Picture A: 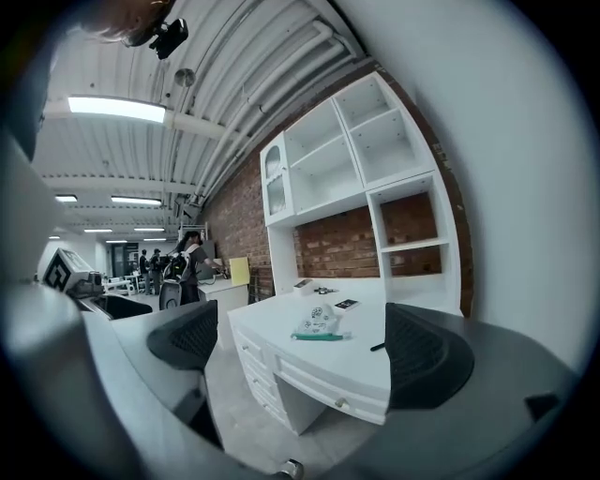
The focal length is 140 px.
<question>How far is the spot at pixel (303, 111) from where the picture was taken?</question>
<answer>The camera is separated from the spot at pixel (303, 111) by 120.1 centimetres.</answer>
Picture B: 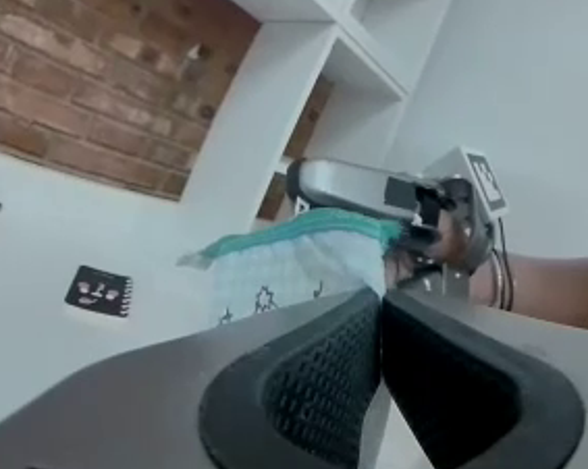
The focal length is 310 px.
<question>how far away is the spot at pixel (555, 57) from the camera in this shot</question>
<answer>In camera coordinates, the spot at pixel (555, 57) has a depth of 54.9 centimetres.</answer>
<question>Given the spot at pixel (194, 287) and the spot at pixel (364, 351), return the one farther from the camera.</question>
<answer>In terms of distance to the camera, between the spot at pixel (194, 287) and the spot at pixel (364, 351) the larger belongs to the spot at pixel (194, 287).</answer>
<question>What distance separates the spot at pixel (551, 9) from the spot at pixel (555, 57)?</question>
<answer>The spot at pixel (555, 57) lies at a distance from the spot at pixel (551, 9) of about 17.3 centimetres.</answer>
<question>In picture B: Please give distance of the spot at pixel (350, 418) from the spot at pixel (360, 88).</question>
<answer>The 3D distance between the spot at pixel (350, 418) and the spot at pixel (360, 88) comes to 74.0 centimetres.</answer>
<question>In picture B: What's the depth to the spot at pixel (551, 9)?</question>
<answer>The spot at pixel (551, 9) lies at roughly 53.3 centimetres from the camera.</answer>
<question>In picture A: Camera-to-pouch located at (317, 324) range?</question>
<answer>The distance between the camera and the pouch located at (317, 324) comes out to 49.0 centimetres.</answer>
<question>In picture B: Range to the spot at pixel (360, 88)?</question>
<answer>Measured from the camera, the spot at pixel (360, 88) is 69.9 centimetres away.</answer>
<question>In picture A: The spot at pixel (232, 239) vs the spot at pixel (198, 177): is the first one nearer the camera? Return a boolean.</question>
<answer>true</answer>
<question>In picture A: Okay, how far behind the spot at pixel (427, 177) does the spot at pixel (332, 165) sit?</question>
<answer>Measured from the camera, the spot at pixel (332, 165) sits behind the spot at pixel (427, 177) by 48.3 centimetres.</answer>
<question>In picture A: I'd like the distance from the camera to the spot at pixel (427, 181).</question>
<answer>The spot at pixel (427, 181) lies at roughly 43.6 centimetres from the camera.</answer>
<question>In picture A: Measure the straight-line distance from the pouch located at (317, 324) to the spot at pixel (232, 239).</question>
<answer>Taking depth into account, the pouch located at (317, 324) and the spot at pixel (232, 239) are 206.5 centimetres apart.</answer>
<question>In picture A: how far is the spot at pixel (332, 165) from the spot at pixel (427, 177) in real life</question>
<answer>Taking depth into account, the spot at pixel (427, 177) and the spot at pixel (332, 165) are 60.8 centimetres apart.</answer>
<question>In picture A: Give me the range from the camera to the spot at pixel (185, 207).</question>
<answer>Relative to the camera, the spot at pixel (185, 207) sits at a depth of 319.8 centimetres.</answer>
